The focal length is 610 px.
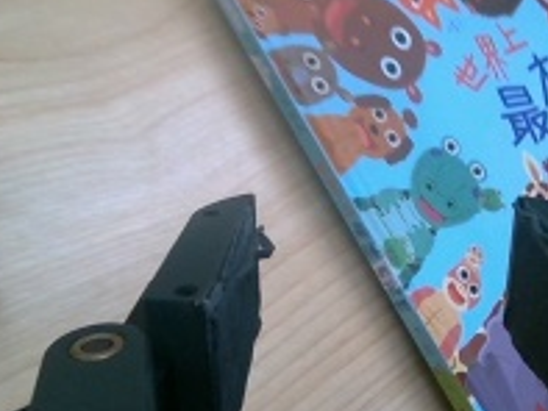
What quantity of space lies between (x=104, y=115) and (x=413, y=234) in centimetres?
11.2

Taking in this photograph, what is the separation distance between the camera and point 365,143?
21.5 centimetres

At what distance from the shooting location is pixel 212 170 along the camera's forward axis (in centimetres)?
21.4

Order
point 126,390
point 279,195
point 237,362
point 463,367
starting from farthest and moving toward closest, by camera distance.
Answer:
point 279,195
point 463,367
point 237,362
point 126,390

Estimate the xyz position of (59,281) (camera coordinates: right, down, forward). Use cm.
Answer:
(-6.3, 2.3, 18.5)

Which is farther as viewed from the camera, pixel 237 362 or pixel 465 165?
pixel 465 165

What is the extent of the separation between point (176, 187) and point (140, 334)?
0.135 m

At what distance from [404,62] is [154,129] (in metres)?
0.099

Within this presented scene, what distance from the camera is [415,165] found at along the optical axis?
8.68 inches

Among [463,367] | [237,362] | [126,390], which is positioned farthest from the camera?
[463,367]

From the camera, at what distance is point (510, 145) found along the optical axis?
0.242m

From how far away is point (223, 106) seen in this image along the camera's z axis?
0.224 m

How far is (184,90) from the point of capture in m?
0.220

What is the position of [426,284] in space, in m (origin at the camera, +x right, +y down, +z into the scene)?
(0.053, 0.028, 0.205)

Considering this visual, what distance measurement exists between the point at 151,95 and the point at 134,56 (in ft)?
0.050

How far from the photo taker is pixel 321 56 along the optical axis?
0.220m

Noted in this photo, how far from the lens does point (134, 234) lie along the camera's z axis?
7.75 inches

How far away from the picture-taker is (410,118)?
0.743 feet

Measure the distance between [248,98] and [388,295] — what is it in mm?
90

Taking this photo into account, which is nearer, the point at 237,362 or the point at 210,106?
the point at 237,362

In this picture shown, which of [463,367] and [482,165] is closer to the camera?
[463,367]

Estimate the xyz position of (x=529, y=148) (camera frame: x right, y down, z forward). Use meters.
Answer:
(0.107, -0.024, 0.245)

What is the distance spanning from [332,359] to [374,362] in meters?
0.017
